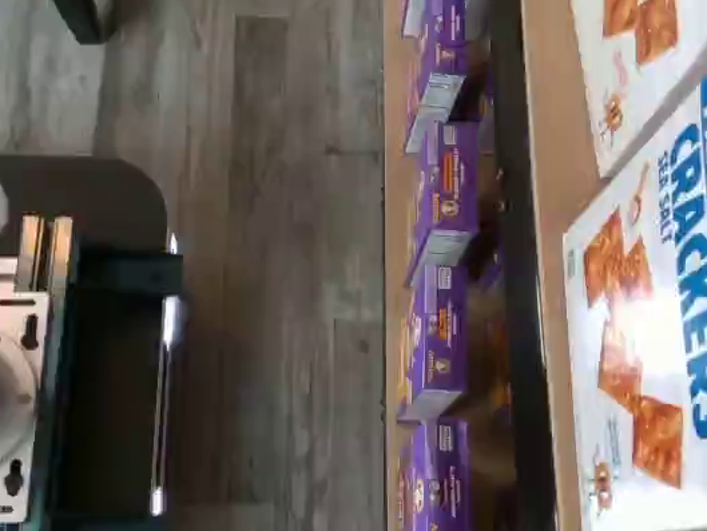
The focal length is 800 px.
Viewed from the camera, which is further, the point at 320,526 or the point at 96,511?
the point at 320,526

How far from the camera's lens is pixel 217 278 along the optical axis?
110.5cm

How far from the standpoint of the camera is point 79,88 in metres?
1.20

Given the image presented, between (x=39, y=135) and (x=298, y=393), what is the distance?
0.53 meters

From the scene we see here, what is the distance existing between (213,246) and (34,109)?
0.34 metres

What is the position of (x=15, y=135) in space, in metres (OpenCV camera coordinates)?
(-0.486, -0.186, 1.168)

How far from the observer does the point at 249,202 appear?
1146 millimetres

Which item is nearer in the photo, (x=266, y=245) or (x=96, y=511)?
(x=96, y=511)

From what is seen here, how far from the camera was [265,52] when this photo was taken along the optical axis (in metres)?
1.24

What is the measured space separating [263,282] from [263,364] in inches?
4.45

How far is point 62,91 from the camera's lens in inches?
47.14

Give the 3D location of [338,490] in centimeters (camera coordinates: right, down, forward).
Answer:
(-1.9, 28.7, 103.0)

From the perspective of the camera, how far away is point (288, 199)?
115.2 centimetres

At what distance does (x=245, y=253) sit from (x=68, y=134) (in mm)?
317

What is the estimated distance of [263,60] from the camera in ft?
4.05

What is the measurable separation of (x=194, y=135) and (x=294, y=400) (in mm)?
415

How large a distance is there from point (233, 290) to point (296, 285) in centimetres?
8.6

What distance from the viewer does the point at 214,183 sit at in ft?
3.78

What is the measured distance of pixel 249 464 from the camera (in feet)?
3.40

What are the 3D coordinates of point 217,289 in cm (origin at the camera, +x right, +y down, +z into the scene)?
(-18.6, 3.3, 110.0)

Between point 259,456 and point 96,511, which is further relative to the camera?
point 259,456
